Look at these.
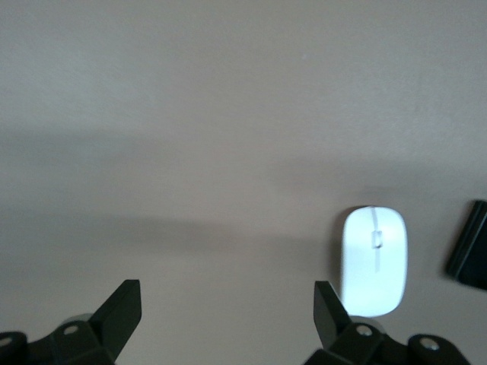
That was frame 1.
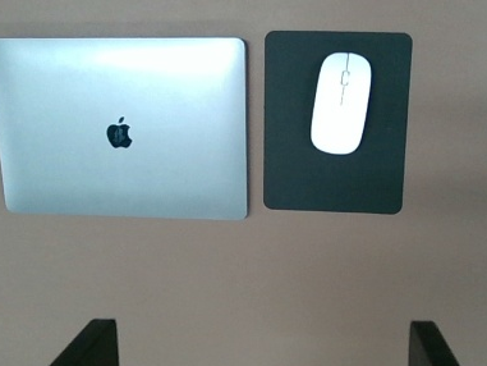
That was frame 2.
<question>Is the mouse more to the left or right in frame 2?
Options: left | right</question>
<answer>right</answer>
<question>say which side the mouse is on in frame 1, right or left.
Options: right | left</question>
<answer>right</answer>
